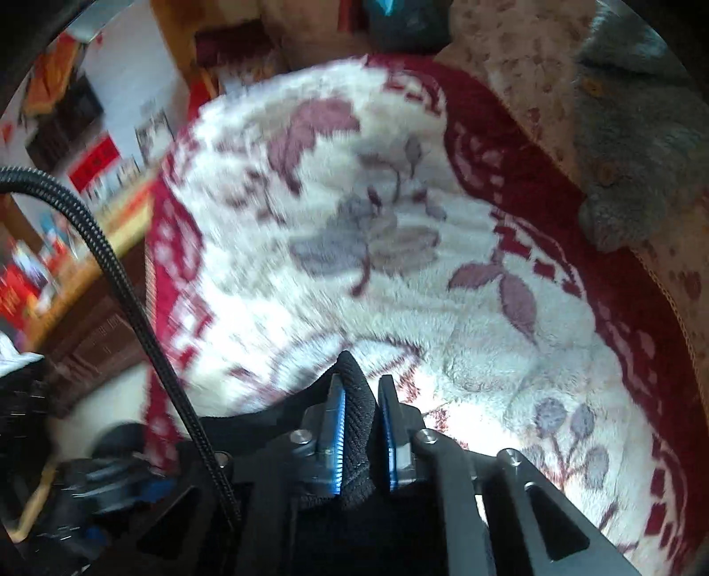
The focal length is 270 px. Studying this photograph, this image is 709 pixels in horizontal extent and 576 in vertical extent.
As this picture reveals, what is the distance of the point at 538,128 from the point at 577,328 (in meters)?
0.276

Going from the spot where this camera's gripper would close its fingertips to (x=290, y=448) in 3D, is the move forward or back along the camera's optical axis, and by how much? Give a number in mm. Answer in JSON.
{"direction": "back", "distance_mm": 57}

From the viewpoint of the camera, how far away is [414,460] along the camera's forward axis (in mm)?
71

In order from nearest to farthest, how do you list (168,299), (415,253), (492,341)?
1. (492,341)
2. (415,253)
3. (168,299)

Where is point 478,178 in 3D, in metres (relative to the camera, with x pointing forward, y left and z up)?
(0.255, -0.136, 0.151)

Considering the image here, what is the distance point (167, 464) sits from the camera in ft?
0.425

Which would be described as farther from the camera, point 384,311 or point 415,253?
point 415,253

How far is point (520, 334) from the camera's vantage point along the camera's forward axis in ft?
0.492

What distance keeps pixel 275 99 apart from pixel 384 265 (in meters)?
0.299

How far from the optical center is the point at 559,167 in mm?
218

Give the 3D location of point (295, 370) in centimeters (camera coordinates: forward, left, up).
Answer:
(15.8, 3.6, -3.3)

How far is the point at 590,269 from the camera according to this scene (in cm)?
17.8

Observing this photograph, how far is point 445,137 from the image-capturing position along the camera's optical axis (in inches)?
9.83

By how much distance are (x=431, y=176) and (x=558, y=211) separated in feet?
0.474

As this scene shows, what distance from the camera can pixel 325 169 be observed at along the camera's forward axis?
0.253m

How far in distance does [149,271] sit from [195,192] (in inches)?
4.40

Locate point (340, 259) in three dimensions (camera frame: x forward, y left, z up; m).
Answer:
(0.210, 0.012, 0.043)

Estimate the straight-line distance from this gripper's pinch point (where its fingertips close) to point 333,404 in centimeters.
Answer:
3.4

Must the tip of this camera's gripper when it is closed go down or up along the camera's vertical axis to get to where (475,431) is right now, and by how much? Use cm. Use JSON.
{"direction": "down", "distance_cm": 2.1}

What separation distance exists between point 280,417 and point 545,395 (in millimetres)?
143

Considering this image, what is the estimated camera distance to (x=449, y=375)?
5.54 inches

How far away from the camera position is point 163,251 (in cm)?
25.5

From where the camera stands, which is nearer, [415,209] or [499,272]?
[499,272]

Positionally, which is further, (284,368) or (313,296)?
(313,296)

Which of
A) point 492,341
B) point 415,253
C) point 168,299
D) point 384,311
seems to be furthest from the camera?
point 168,299

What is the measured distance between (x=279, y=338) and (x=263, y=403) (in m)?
0.045

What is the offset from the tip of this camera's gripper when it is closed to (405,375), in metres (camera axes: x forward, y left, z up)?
(0.015, -0.025, 0.003)
